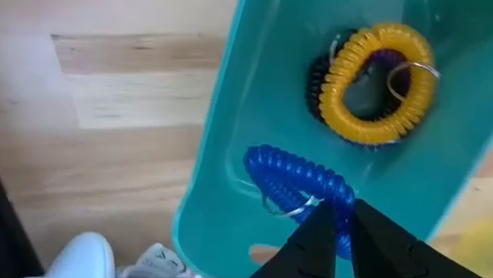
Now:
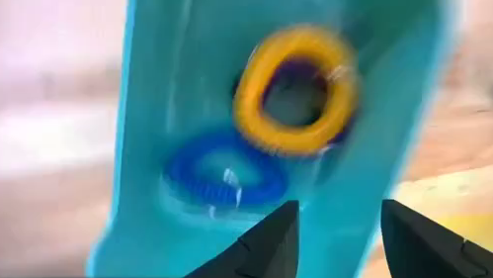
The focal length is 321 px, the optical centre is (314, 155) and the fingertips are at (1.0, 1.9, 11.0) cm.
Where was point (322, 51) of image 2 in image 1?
[407, 47]
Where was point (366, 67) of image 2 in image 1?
[440, 65]
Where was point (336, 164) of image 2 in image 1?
[397, 156]
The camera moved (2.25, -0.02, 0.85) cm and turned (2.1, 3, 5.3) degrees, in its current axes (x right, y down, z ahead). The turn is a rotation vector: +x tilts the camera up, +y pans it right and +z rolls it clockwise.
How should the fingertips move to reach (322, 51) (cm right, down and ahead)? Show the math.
Match in image 1: (407, 47)
Lens distortion: small
Corrected for the turn = (407, 47) rotated by (-2.1, -3, -5.3) degrees = (379, 54)
Disparity in x = 379 - 322 = 57 px
Pixels from centre = 379 - 314 = 65 px
Depth = (focal length * move right - pixels from centre * move ahead) / disparity = (321 * 2.25 - 65 * 0.85) / 57 = (722.25 - 55.25) / 57 = 667 / 57 = 11.7 cm
Right of the camera = (x - centre x) * depth / focal length = (322 - 314) * 11.7 / 321 = 0.3 cm
Down from the camera = (y - centre y) * depth / focal length = (51 - 155) * 11.7 / 321 = -3.8 cm
From the fingertips = (right, down, depth) - fingertips = (0.3, -3.8, 11.7) - (1.0, 1.9, 11.0) = (-0.7, -5.7, 0.7) cm
Would the fingertips close on that exact spot? no
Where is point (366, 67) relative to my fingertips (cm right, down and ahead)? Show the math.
Match in image 1: (440, 65)
Lens distortion: small
Corrected for the turn = (440, 65) rotated by (-2.1, -3, -5.3) degrees = (412, 69)
Disparity in x = 412 - 366 = 46 px
Pixels from centre = 412 - 314 = 98 px
Depth = (focal length * move right - pixels from centre * move ahead) / disparity = (321 * 2.25 - 98 * 0.85) / 46 = (722.25 - 83.3) / 46 = 638.95 / 46 = 13.9 cm
Right of the camera = (x - centre x) * depth / focal length = (366 - 314) * 13.9 / 321 = 2.3 cm
Down from the camera = (y - centre y) * depth / focal length = (67 - 155) * 13.9 / 321 = -3.8 cm
From the fingertips = (right, down, depth) - fingertips = (2.3, -3.8, 13.9) - (1.0, 1.9, 11.0) = (1.3, -5.7, 2.9) cm
Would the fingertips close on that exact spot? no
